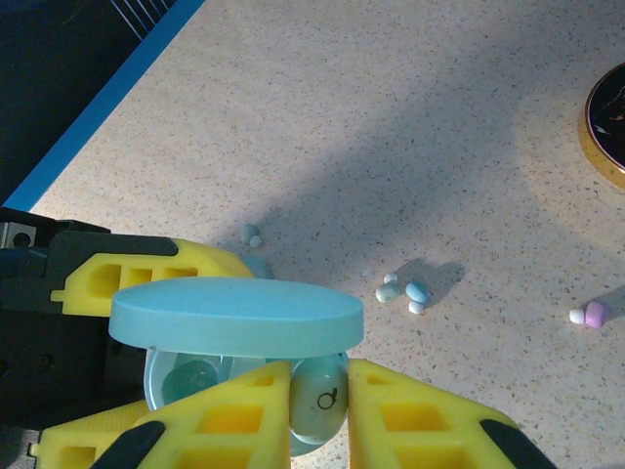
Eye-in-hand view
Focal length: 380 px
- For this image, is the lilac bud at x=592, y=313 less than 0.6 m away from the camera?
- Yes
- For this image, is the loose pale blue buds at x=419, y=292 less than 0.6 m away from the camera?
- Yes
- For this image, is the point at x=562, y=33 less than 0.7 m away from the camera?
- Yes
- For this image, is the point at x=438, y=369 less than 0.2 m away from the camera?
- No
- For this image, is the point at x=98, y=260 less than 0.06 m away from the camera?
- No
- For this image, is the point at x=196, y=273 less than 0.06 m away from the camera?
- No
